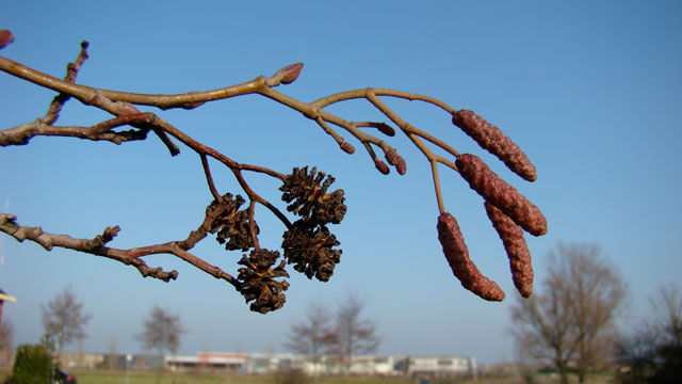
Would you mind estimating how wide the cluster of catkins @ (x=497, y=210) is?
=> 0.028 meters.
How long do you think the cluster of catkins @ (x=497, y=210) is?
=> 0.051 meters.
